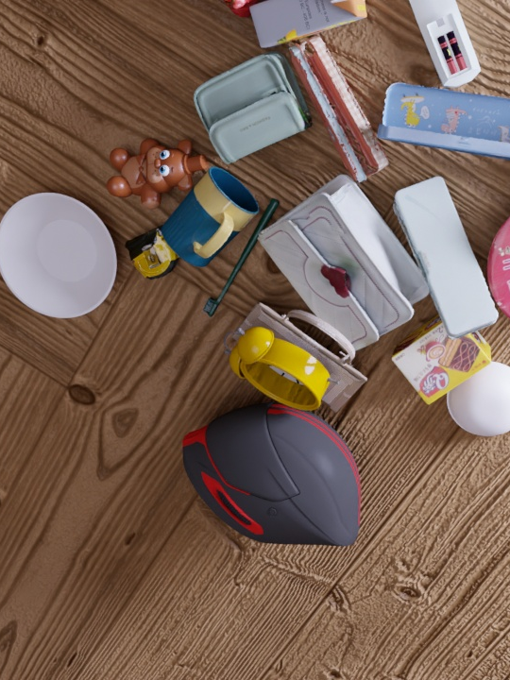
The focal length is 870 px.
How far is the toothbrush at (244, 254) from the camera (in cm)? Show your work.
Opposite edges: (277, 200), (206, 313)
Physical size parallel to the image plane ≈ 18.0 cm
Size in pixels = sqrt((277 - 206)^2 + (313 - 200)^2) = 133 px
Distance from the camera = focal length * physical size / size in pixels = 870 * 18.0 / 133 = 117.7 cm
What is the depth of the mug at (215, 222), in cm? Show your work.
Opposite edges: (242, 183), (173, 251)
Physical size parallel to the image plane ≈ 12.5 cm
Size in pixels = sqrt((242 - 173)^2 + (251 - 183)^2) = 97 px
Distance from the camera = focal length * physical size / size in pixels = 870 * 12.5 / 97 = 112.1 cm
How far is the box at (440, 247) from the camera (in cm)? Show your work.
Opposite edges: (414, 184), (476, 331)
Physical size parallel to the image plane ≈ 19.9 cm
Size in pixels = sqrt((476 - 414)^2 + (331 - 184)^2) = 160 px
Distance from the camera = focal length * physical size / size in pixels = 870 * 19.9 / 160 = 108.2 cm
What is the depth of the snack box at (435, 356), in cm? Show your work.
Opposite edges: (410, 384), (477, 331)
Physical size parallel to the image plane ≈ 11.3 cm
Size in pixels = sqrt((477 - 410)^2 + (384 - 331)^2) = 85 px
Distance from the camera = focal length * physical size / size in pixels = 870 * 11.3 / 85 = 115.7 cm
